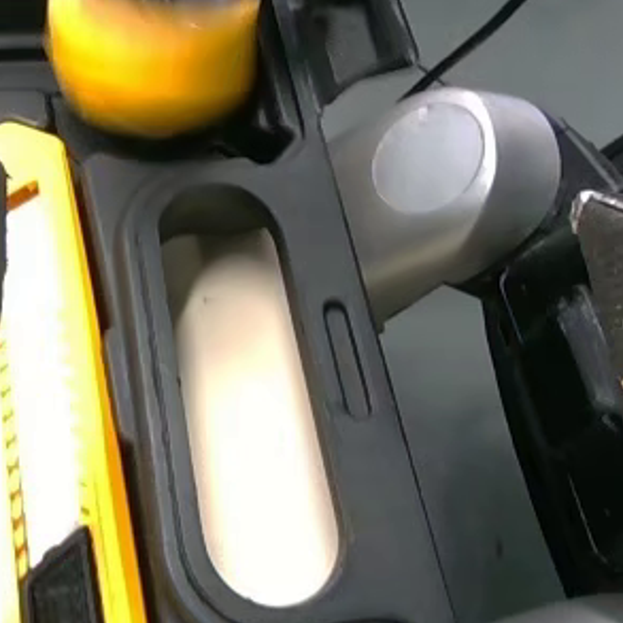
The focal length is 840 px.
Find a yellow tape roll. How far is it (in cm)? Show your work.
Pixel: (147, 69)
Opposite edges: (47, 38), (255, 54)
Size in the image = sqrt((255 - 47)^2 + (54 - 38)^2) = 209 px
True size: about 4.9 cm
Distance = focal length * true size / size in the image = 840 * 4.9 / 209 = 19.7 cm
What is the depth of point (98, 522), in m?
0.16
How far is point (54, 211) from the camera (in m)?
0.20
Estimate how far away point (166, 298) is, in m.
0.20
